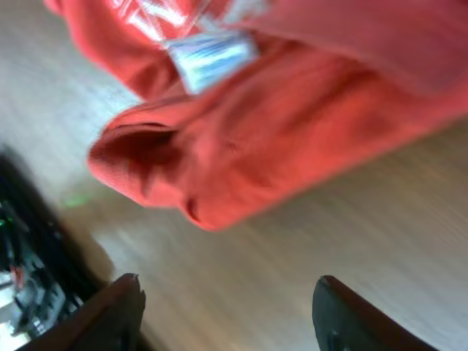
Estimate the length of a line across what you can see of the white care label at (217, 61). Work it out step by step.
True size ≈ 2.6 cm
Endpoints: (204, 33), (225, 77)
Size in the image = √((225 - 204)² + (77 - 33)²) = 49 px
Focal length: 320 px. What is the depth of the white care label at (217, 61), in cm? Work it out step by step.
Depth = focal length × true size / size in the image = 320 × 2.6 / 49 = 17.0 cm
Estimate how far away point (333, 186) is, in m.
0.173
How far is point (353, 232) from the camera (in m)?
0.172
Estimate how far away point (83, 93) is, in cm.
26.6
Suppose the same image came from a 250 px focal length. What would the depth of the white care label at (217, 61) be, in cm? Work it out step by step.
Depth = focal length × true size / size in the image = 250 × 2.6 / 49 = 13.3 cm
